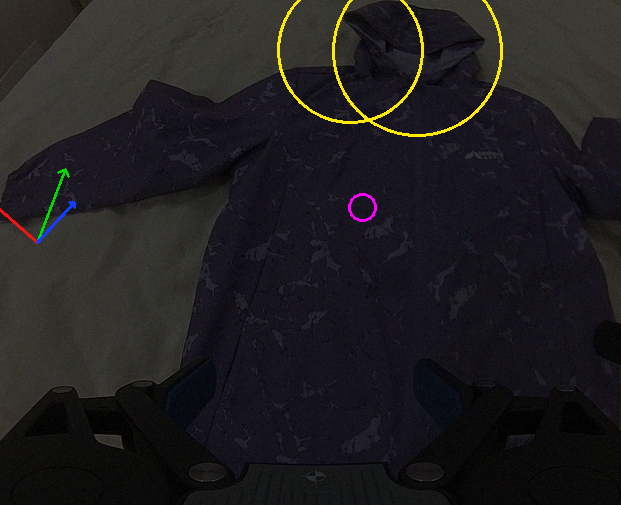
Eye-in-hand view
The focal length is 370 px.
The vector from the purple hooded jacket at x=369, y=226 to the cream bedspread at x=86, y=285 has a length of 11.6 in.
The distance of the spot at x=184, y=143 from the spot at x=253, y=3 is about 15.7 in.
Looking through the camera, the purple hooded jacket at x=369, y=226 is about 13.3 in away.
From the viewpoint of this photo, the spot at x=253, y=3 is 22.2 in away.
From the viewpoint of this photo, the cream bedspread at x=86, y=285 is 13.1 in away.
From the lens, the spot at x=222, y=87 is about 17.5 in away.
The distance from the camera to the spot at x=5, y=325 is 12.0 in.
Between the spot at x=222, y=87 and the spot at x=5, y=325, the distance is 15.7 in.
